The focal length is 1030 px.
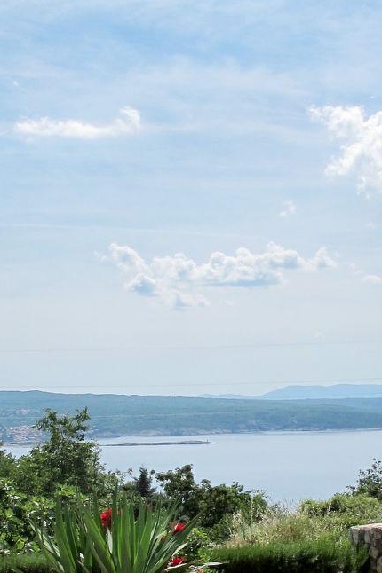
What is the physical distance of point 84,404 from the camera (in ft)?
49.6

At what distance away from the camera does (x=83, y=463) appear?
14082 millimetres

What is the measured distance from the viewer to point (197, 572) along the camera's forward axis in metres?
5.85

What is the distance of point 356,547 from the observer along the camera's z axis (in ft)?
30.8

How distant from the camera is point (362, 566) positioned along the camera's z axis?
9.32 metres

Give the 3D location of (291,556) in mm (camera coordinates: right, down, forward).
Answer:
(908, 2435, 9113)

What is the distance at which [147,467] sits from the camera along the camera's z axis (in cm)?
1371

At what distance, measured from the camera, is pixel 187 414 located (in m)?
29.9

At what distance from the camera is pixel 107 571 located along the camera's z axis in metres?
4.74

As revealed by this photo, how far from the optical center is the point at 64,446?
1412cm
